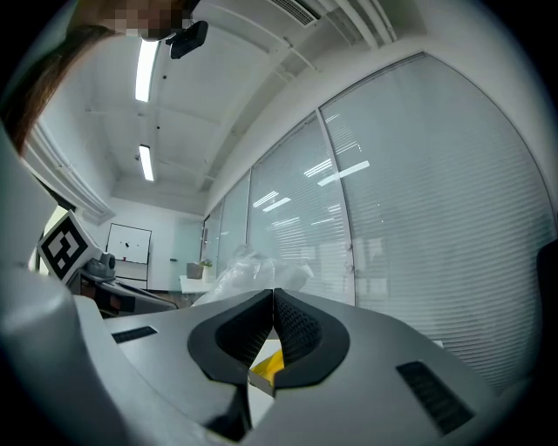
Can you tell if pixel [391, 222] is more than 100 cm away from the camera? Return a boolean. false
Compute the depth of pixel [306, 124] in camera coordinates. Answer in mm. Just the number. 1040
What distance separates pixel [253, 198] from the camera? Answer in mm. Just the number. 1507
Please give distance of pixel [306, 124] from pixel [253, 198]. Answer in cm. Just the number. 96.0
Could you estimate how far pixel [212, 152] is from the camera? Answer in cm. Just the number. 248.9
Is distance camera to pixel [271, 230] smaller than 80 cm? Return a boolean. false
